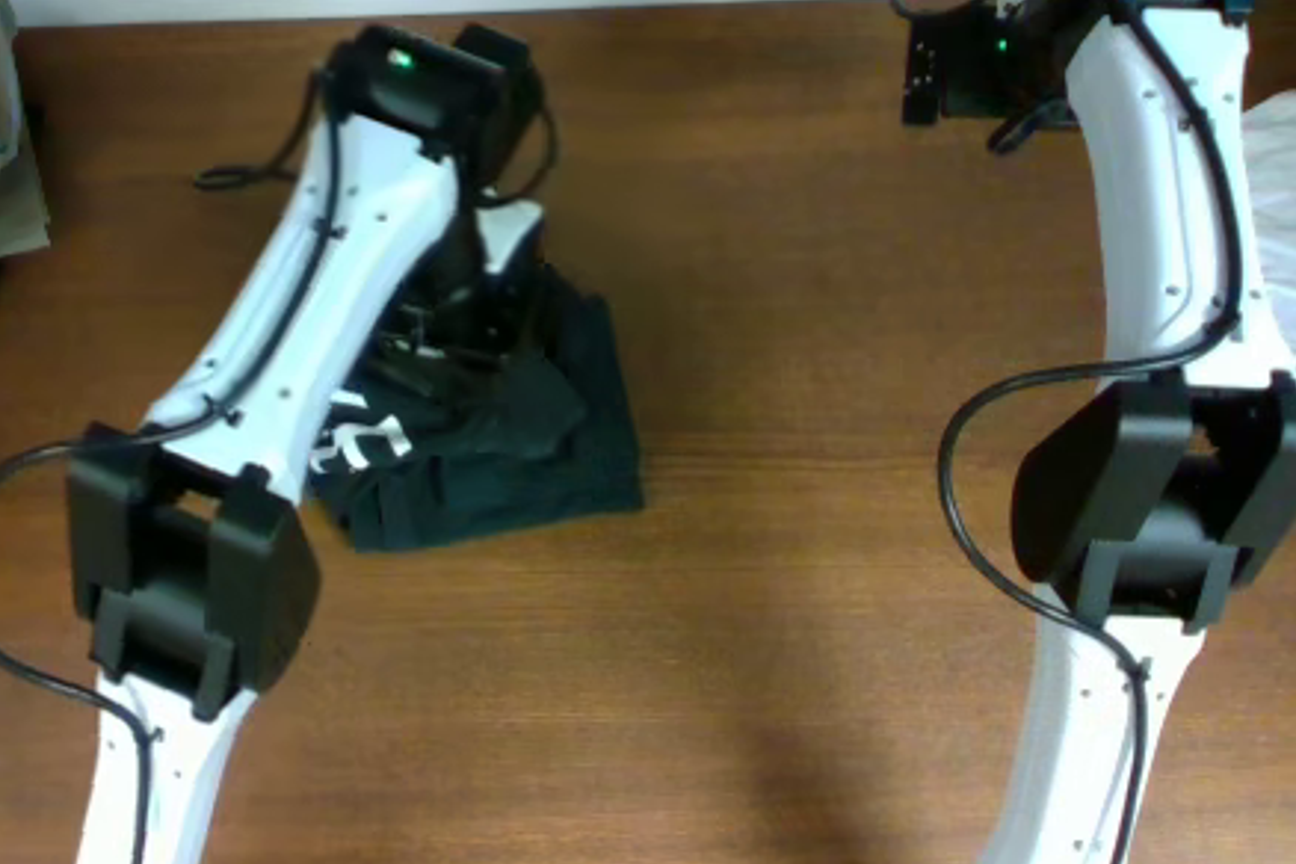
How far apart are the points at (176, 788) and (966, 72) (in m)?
0.593
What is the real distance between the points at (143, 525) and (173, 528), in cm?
1.3
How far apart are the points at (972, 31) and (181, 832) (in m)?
0.623
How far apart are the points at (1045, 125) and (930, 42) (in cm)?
8.5
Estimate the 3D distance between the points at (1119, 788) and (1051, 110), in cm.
38.8
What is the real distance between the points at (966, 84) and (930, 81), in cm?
2.7
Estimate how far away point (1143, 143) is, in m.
0.585
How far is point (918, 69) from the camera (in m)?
0.821
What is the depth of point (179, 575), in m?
0.573
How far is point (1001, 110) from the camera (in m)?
0.796
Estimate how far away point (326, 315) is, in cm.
56.1
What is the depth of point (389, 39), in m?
0.614
